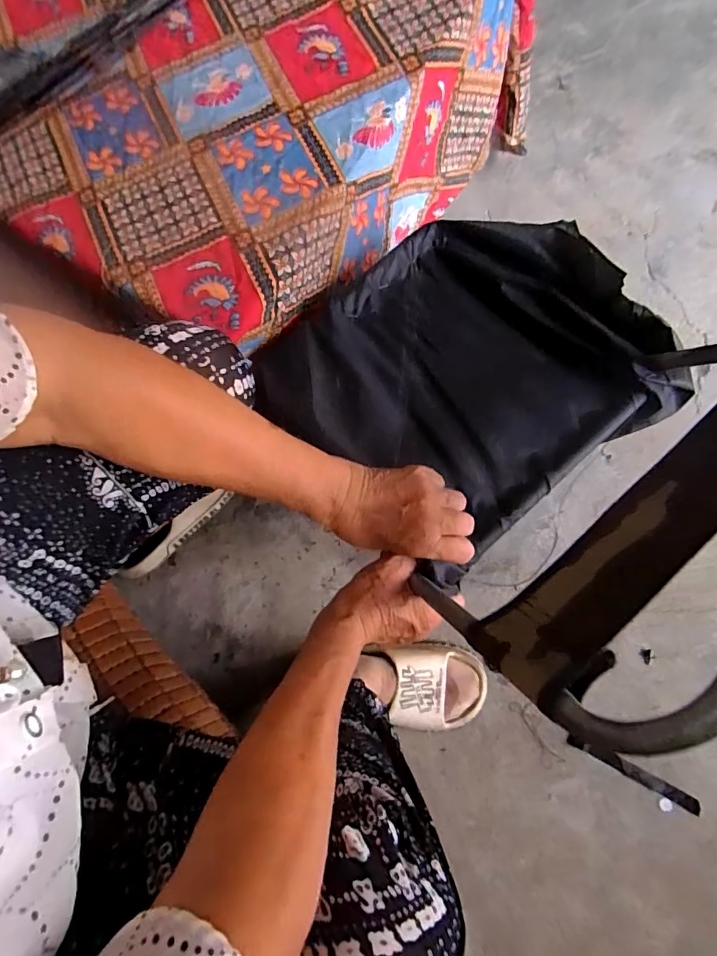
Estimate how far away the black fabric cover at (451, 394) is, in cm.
46.5
